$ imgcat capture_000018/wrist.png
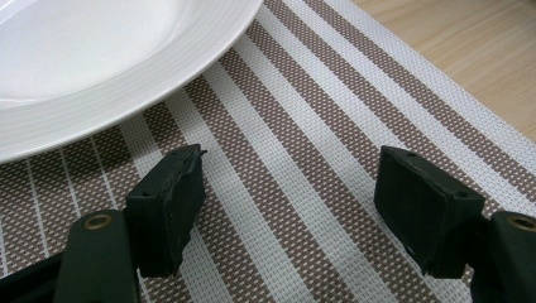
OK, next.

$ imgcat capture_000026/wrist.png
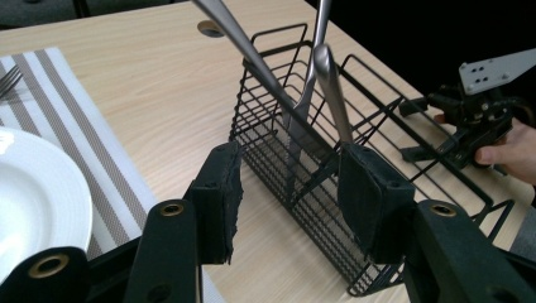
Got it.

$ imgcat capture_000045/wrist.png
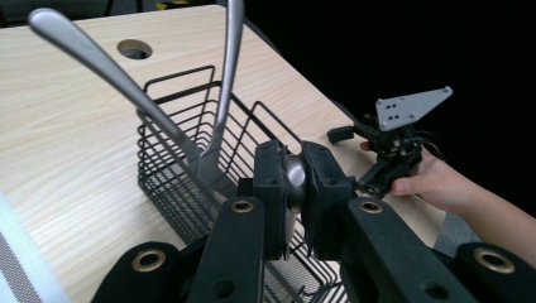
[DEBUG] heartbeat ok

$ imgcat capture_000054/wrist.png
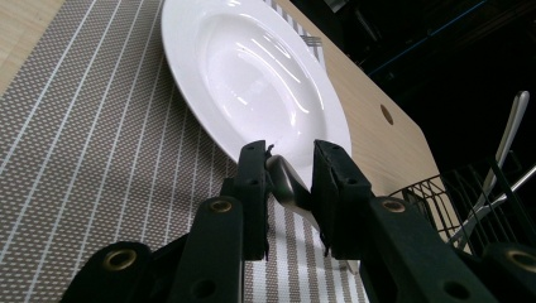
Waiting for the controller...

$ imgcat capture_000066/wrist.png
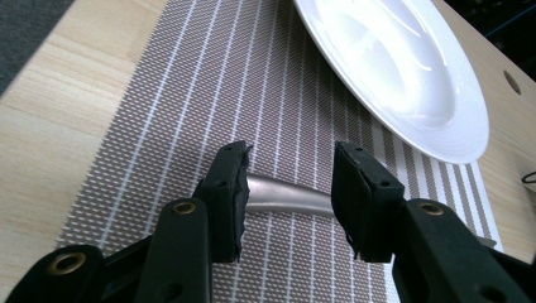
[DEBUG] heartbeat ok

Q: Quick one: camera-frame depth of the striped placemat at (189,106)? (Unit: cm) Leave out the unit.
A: 12.9
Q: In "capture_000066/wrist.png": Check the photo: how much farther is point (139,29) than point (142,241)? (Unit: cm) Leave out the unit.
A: 6.6
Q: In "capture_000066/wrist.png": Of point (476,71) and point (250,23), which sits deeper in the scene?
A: point (476,71)
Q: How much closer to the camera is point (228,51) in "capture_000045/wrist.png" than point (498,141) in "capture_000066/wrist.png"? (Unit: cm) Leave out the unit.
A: 9.5
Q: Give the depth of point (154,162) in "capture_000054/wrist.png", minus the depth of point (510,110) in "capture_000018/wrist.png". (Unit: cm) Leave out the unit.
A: 3.8
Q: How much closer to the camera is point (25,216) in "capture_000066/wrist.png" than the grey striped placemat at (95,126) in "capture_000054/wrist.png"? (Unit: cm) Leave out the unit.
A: 6.4
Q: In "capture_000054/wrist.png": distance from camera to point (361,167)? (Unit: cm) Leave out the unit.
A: 36.8
